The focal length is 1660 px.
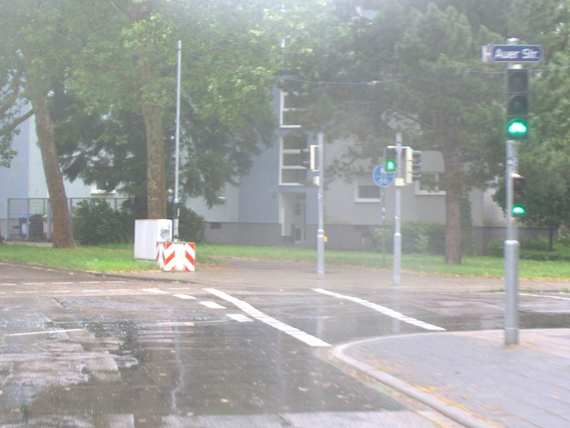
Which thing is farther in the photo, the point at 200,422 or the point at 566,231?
the point at 566,231

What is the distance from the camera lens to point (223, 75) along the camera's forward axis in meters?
45.9

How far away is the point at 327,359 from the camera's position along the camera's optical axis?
17.1 metres

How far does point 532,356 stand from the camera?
17401 millimetres

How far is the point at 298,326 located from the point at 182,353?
20.5 meters

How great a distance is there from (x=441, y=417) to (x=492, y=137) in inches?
1235

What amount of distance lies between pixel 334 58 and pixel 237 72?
466cm

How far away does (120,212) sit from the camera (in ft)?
236

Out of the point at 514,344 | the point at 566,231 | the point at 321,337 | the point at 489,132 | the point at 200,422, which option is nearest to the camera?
the point at 200,422

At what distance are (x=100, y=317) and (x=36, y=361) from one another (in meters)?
6.35

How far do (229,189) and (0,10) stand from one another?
2951cm

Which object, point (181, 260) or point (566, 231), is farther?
point (566, 231)

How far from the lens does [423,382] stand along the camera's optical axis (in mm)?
14708

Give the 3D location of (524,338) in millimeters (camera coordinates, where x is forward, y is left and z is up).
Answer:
(19058, -2736, -1411)

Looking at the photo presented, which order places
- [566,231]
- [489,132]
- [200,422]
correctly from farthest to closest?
[566,231] → [489,132] → [200,422]

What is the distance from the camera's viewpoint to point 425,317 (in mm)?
25229

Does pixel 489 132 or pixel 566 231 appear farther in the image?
pixel 566 231

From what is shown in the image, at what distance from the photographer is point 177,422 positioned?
39.5 feet

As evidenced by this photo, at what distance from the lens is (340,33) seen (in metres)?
46.6

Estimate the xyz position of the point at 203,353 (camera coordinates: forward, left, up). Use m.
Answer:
(42.93, 2.11, -3.58)

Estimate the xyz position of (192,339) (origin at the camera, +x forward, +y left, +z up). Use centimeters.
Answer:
(4286, 239, -322)

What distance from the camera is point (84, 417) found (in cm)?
1243

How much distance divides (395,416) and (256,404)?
3.69 feet
